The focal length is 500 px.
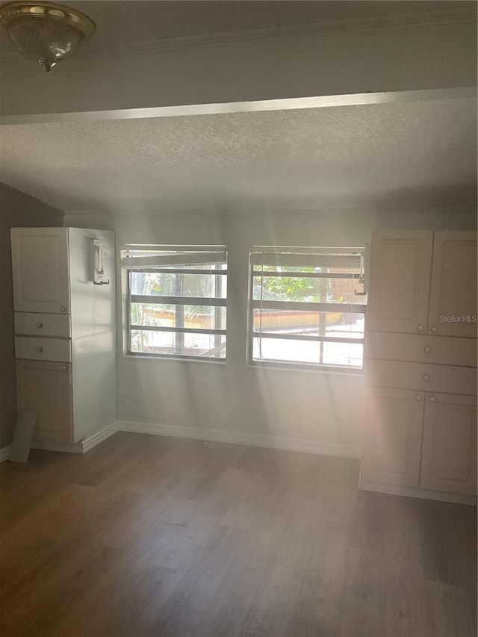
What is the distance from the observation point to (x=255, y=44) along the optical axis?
180cm

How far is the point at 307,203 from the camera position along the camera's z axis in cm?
378

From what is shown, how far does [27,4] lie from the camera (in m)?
1.53

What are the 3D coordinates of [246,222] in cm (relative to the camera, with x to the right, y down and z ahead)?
(6, -78, 404)

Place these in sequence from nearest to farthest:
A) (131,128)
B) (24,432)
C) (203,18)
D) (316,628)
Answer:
1. (203,18)
2. (316,628)
3. (131,128)
4. (24,432)

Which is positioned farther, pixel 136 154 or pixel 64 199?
pixel 64 199

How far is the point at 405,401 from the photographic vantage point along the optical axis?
3260 mm

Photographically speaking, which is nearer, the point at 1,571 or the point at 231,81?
the point at 231,81

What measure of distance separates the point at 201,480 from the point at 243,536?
2.51ft

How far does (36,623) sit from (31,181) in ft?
9.18

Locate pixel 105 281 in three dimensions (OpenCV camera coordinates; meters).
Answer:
(-1.13, -0.32, 4.20)

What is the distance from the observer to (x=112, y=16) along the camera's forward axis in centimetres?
167

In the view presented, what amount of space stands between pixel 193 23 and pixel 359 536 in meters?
2.67

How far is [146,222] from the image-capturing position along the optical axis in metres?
4.25

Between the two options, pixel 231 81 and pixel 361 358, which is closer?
pixel 231 81

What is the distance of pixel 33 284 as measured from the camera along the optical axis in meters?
3.82

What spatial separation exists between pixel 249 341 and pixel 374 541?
6.15 ft

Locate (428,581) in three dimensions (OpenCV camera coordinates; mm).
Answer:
(934, 1298, 2447)

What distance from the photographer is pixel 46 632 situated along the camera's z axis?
2.07m

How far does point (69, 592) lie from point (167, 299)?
2.49 metres

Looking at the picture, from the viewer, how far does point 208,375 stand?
4.25 m

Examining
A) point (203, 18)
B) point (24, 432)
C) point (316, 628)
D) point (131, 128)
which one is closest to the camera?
point (203, 18)

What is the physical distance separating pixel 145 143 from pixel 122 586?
227 cm
